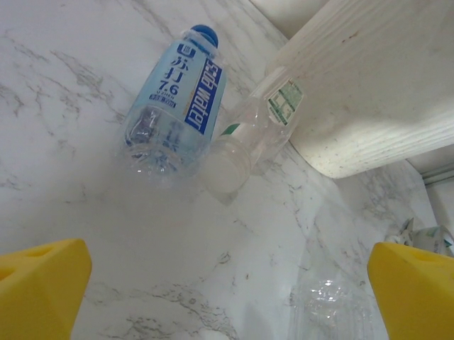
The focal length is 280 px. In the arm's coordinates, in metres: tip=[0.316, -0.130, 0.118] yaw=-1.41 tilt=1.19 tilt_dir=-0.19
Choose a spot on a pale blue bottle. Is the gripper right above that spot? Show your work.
Pale blue bottle: pixel (174, 106)
Spot straight below the gripper: (111, 287)
Gap right in the image ≈ -0.005 m (measured in the arm's xy plane; from this camera angle, the point appears right of the landing spot)
Gap up in the image ≈ 0.101 m
Image right, in the arm's axes = (cos(yaw), sin(yaw)) = (cos(-1.41), sin(-1.41)) = (0.160, -0.987)
Image up, in the arm's axes = (-sin(yaw), cos(yaw)) = (0.987, 0.160)
Move = gap right * image right + gap up * image up = -0.005 * (0.160, -0.987) + 0.101 * (0.987, 0.160) = (0.099, 0.021) m
Target = tip + move = (0.316, -0.130) + (0.099, 0.021) = (0.415, -0.109) m
Distance to move = sqrt(0.099^2 + 0.021^2) = 0.101 m
Lined up (within 0.02 m)? 0.101 >= 0.02, so no
